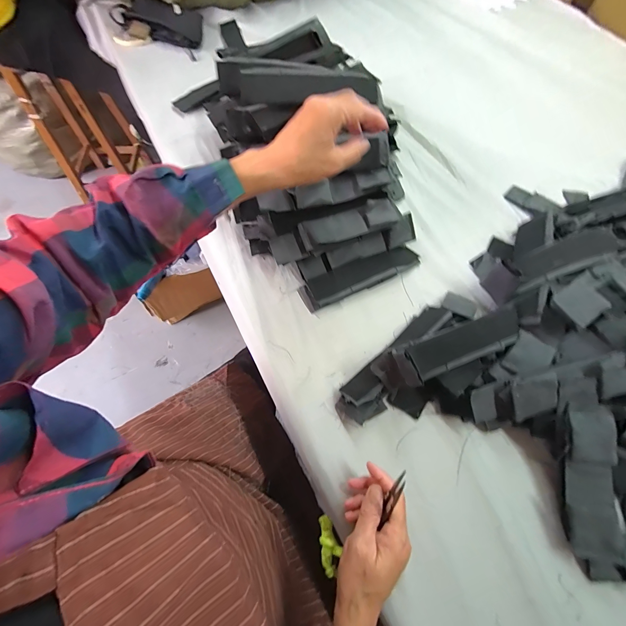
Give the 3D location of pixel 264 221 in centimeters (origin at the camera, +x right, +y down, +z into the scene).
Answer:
(-7.6, -14.3, 48.1)

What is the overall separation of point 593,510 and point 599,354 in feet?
0.57

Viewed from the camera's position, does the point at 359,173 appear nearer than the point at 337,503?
No

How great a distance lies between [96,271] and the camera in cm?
26.9

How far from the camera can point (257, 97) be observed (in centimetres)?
42.9

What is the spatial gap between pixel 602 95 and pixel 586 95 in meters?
0.03

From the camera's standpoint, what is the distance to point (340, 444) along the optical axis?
0.38 meters

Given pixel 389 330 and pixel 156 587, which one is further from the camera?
pixel 389 330

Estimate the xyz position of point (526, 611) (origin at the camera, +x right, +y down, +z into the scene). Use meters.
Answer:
(0.222, 0.310, 0.320)

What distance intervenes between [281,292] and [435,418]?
0.905 feet

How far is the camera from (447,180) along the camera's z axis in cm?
58.9

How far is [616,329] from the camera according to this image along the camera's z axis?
0.37 m

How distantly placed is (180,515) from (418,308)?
38.3cm

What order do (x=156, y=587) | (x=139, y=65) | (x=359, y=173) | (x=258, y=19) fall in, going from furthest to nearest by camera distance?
1. (x=258, y=19)
2. (x=139, y=65)
3. (x=359, y=173)
4. (x=156, y=587)

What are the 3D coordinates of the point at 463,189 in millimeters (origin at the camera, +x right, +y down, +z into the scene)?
(285, -233, 583)

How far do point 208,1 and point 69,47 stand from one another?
439mm

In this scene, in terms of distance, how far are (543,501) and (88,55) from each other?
1415mm

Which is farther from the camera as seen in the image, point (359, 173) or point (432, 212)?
point (432, 212)

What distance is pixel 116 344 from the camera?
114.0cm

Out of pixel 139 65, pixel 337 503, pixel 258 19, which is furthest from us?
pixel 258 19

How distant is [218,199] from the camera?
0.29 m

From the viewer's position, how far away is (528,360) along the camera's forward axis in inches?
15.09

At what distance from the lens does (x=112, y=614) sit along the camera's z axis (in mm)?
165
